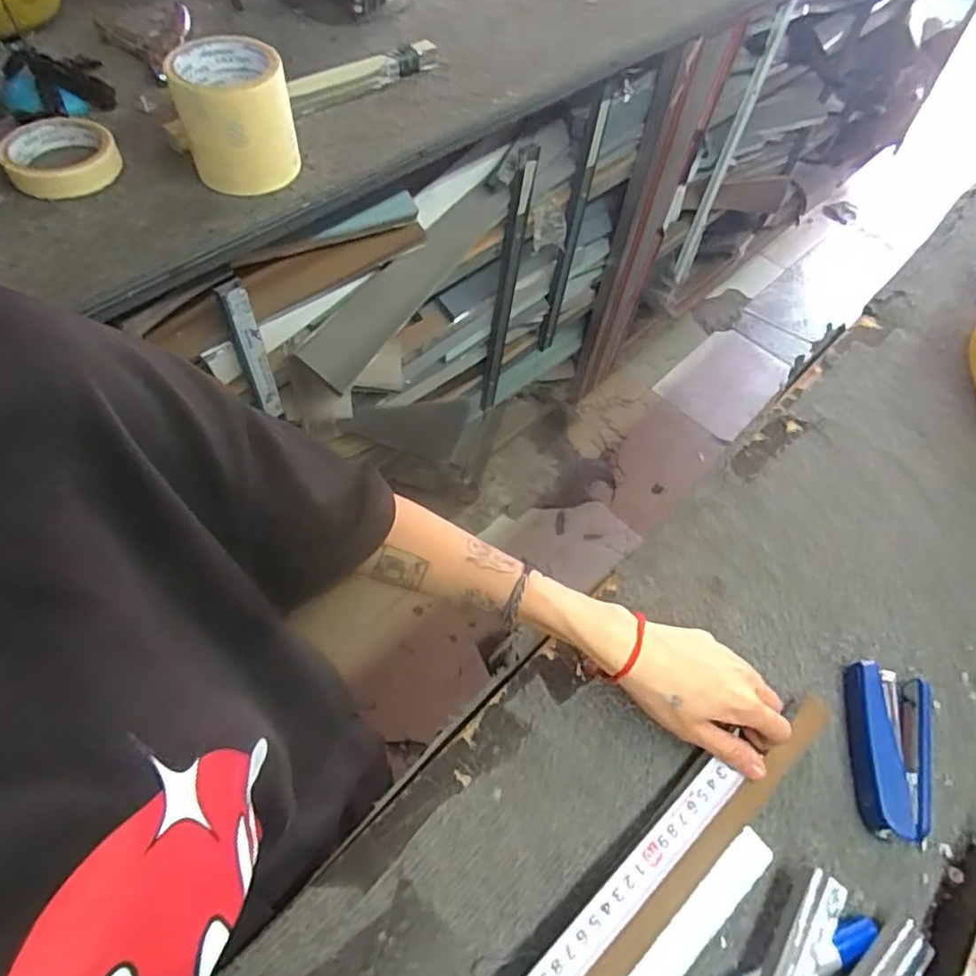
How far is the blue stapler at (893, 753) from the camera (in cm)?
43.2
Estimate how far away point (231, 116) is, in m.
0.51
